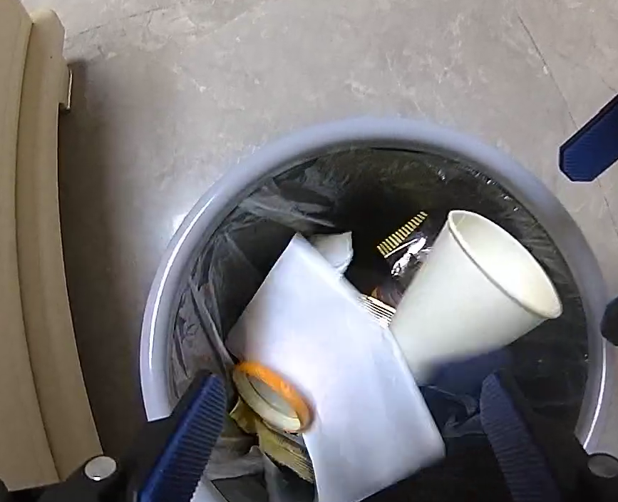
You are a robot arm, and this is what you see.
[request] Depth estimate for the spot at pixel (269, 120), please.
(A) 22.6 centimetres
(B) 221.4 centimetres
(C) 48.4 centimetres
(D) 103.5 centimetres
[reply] (C) 48.4 centimetres
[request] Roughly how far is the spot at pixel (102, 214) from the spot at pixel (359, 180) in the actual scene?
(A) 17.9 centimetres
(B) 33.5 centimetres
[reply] (B) 33.5 centimetres
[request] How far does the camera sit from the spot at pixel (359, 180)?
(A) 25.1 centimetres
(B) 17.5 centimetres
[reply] (A) 25.1 centimetres
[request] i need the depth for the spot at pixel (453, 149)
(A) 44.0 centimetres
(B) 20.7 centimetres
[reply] (B) 20.7 centimetres
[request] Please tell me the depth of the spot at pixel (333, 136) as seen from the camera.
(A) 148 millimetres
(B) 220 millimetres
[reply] (B) 220 millimetres
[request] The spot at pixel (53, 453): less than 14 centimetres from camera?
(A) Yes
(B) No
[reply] (B) No
